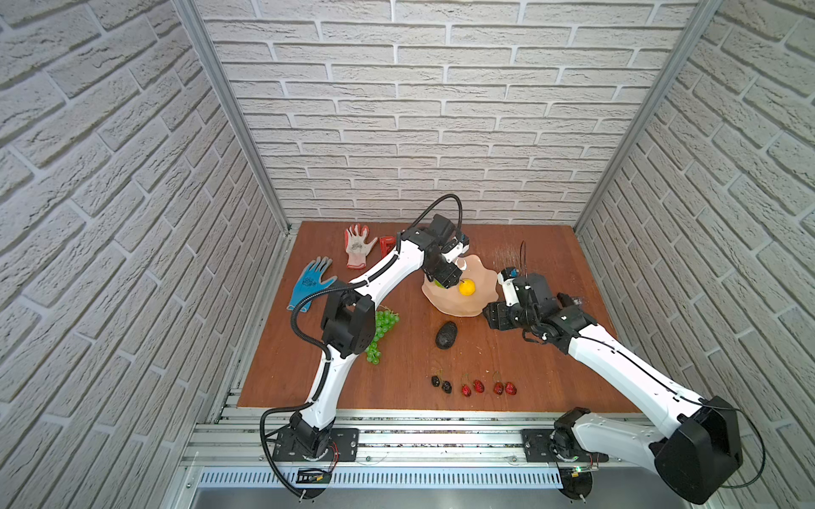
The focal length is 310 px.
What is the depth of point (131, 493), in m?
0.60
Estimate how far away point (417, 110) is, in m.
0.93
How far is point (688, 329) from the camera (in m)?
0.77
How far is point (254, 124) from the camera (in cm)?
95.1
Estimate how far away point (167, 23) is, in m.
0.68
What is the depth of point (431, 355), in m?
0.91
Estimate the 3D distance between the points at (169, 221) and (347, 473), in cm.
70.0
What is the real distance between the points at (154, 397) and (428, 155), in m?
0.96
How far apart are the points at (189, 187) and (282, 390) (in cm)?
56.8
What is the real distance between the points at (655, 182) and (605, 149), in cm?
21.2
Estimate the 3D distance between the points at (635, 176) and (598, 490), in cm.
88.4
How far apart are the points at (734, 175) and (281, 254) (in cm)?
132.2
